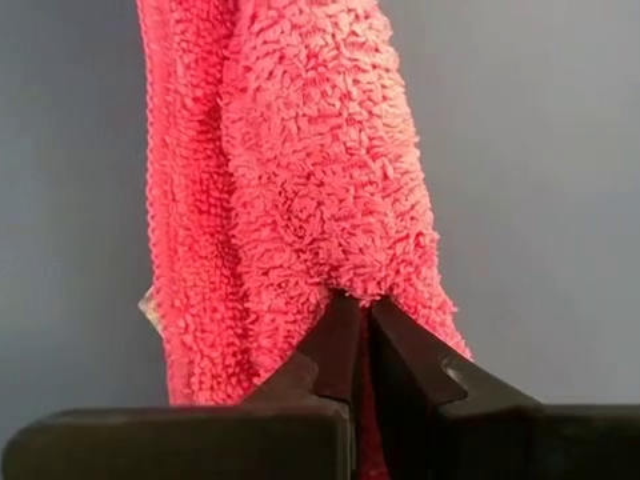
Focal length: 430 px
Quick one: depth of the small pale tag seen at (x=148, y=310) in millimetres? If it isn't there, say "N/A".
112 mm.
